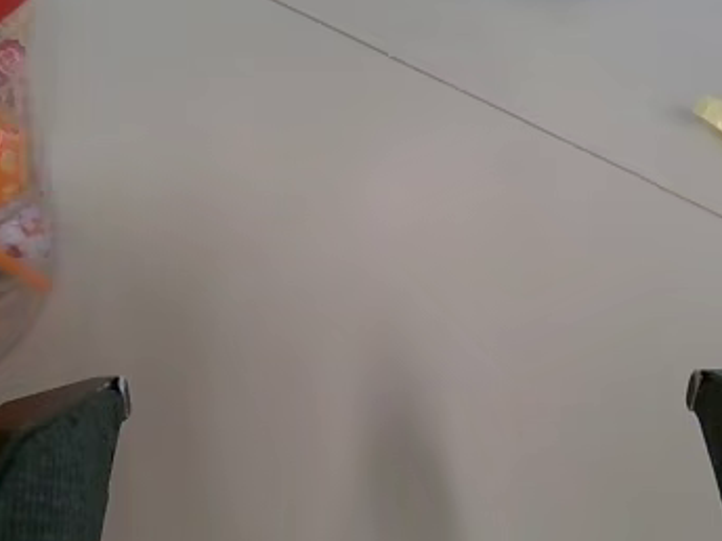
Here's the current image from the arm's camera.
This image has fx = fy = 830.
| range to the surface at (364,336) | 215 millimetres. |
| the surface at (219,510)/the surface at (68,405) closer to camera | The surface at (68,405). |
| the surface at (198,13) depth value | 375 millimetres. |
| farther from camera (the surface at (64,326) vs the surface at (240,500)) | The surface at (64,326). |
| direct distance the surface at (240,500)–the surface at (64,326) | 70 millimetres. |
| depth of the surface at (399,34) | 377 millimetres. |
